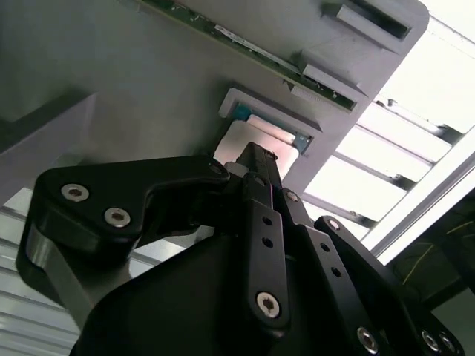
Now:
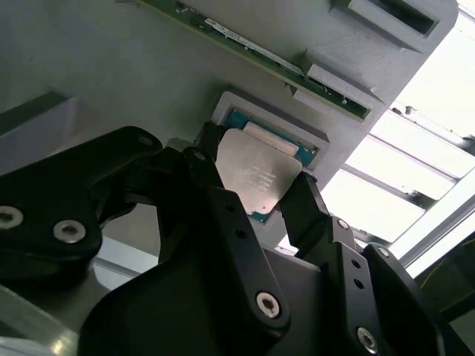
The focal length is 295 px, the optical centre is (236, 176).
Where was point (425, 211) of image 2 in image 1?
[407, 192]
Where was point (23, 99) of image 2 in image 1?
[45, 96]
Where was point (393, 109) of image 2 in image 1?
[377, 102]
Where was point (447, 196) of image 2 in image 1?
[425, 179]
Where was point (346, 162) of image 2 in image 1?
[337, 150]
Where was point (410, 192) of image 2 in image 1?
[393, 176]
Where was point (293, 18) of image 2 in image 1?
[290, 24]
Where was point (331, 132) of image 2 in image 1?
[323, 123]
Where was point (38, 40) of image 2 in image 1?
[62, 43]
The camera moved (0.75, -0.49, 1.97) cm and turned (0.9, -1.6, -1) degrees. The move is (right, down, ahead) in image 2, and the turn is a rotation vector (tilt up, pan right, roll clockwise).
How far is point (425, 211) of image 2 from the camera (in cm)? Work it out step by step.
Match in image 1: (407, 192)
Lens distortion: small
Corrected for the turn = (407, 192) rotated by (-0.9, 1.6, 1) degrees = (418, 200)
Disparity in y = 200 - 211 = -11 px
Pixels from centre = 200 - 176 = 24 px
Depth = (focal length · move down - pixels from centre · move ahead) / disparity = (295 · (-0.49) - 24 · 1.97) / (-11) = (-144.55 - 47.28) / (-11) = -191.83 / (-11) = 17.4 cm
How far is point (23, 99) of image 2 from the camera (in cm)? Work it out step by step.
Match in image 1: (45, 96)
Lens distortion: small
Corrected for the turn = (45, 96) rotated by (-0.9, 1.6, 1) degrees = (59, 99)
Disparity in x = 59 - 23 = 36 px
Pixels from centre = 59 - 236 = -177 px
Depth = (focal length · move right - pixels from centre · move ahead) / disparity = (295 · 0.75 - (-177) · 1.97) / 36 = (221.25 - (-348.69)) / 36 = 569.94 / 36 = 15.8 cm
